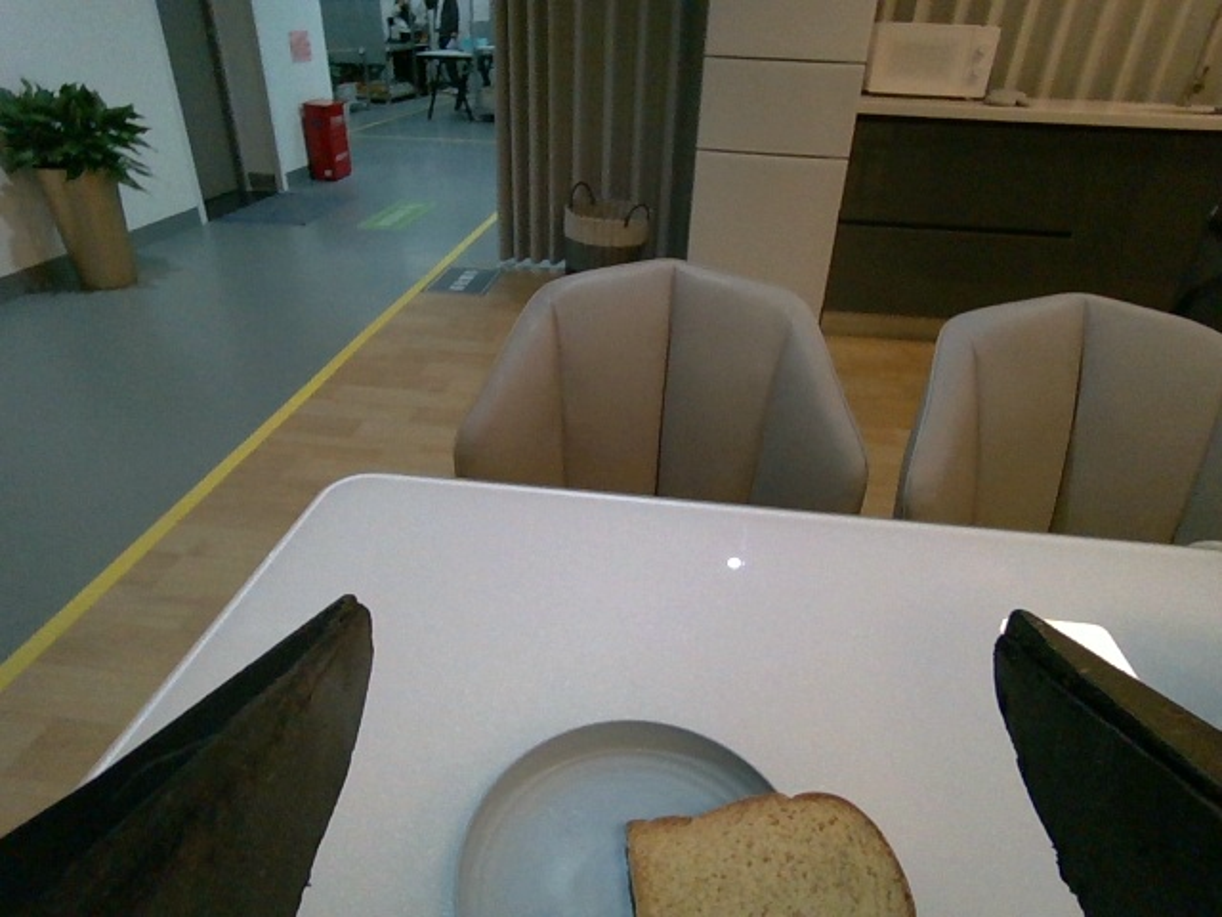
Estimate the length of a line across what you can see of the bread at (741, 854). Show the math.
True size ~ 14.3 cm
Edge pixels: (629, 854), (894, 854)
Size in pixels = 894 - 629 = 265 px
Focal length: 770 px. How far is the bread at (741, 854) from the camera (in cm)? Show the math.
Distance = focal length * true size / size in pixels = 770 * 14.3 / 265 = 41.6 cm
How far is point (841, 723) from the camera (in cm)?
54.5
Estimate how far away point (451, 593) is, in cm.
67.2
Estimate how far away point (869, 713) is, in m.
0.55
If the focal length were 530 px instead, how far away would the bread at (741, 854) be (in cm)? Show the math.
Distance = focal length * true size / size in pixels = 530 * 14.3 / 265 = 28.6 cm
